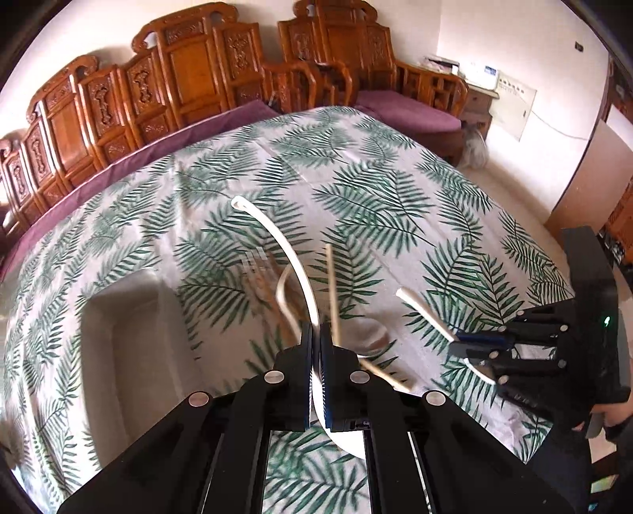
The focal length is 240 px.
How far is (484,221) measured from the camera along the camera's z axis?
12.43 inches

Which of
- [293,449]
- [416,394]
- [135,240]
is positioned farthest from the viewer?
[135,240]

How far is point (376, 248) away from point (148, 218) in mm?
361

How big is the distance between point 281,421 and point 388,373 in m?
0.161

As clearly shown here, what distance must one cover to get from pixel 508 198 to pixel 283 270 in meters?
1.692

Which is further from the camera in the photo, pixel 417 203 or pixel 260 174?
pixel 260 174

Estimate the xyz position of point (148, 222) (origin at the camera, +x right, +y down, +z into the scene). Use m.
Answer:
(-0.275, -0.077, 0.324)

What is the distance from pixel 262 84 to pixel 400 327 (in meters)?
1.230

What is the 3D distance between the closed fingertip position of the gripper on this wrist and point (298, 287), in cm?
12.1

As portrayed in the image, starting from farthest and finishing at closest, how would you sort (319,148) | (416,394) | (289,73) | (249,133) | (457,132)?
(457,132) → (289,73) → (249,133) → (319,148) → (416,394)

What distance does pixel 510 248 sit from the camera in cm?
28.4

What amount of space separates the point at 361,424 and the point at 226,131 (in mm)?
961

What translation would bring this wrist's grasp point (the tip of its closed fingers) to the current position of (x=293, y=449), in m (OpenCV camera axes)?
(-0.018, 0.115, 0.031)

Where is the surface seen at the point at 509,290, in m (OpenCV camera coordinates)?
(0.251, 0.028, 0.242)

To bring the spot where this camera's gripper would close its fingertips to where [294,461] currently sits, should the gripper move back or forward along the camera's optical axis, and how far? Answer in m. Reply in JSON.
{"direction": "forward", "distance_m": 0.024}

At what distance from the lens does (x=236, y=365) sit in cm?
20.5

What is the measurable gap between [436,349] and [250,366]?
0.179 meters

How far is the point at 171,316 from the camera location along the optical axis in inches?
7.49

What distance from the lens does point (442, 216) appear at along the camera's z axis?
31.8 centimetres

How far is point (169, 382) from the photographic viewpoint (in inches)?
7.44

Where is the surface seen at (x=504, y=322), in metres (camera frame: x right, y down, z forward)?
(0.221, 0.062, 0.219)

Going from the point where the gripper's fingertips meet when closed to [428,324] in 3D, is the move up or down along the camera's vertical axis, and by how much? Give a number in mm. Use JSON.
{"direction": "down", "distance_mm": 21}

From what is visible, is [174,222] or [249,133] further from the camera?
[249,133]

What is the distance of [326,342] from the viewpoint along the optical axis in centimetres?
10.3

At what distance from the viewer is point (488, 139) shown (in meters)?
1.234

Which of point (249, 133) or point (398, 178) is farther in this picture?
point (249, 133)

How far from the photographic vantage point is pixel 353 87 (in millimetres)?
614
